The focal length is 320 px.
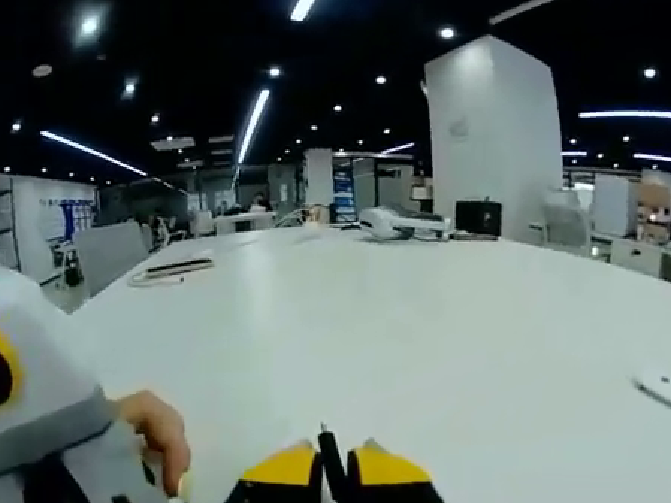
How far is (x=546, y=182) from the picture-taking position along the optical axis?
2.396 m

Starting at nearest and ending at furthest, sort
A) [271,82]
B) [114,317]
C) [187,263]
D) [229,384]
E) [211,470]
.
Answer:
1. [211,470]
2. [229,384]
3. [114,317]
4. [187,263]
5. [271,82]

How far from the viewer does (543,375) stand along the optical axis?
0.190 meters

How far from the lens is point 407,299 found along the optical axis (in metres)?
0.392

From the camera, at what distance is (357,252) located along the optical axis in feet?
2.401

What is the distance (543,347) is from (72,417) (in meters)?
0.328

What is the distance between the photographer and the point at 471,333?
0.278 metres

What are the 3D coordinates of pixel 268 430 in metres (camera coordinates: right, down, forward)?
(-0.039, 0.103, 0.159)

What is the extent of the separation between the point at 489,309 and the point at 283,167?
21.069 ft

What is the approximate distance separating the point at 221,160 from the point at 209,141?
21.98 inches

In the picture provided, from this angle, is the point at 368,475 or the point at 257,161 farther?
the point at 257,161

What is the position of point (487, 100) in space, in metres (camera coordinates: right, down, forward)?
(1.315, -1.368, 2.311)

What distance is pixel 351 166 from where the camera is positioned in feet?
18.544

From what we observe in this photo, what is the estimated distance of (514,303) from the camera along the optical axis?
350mm

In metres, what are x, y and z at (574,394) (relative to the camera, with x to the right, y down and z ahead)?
(0.172, 0.094, 0.159)

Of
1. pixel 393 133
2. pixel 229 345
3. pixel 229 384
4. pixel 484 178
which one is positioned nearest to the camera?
pixel 229 384

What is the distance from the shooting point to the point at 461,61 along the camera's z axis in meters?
2.498

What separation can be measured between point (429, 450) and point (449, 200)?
3.059 meters

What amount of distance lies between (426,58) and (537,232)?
234.8cm

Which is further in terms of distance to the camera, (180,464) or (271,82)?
(271,82)

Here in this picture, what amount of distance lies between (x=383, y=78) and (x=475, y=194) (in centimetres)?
213.8

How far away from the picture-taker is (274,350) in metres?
0.265

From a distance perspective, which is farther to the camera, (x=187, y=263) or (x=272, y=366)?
(x=187, y=263)
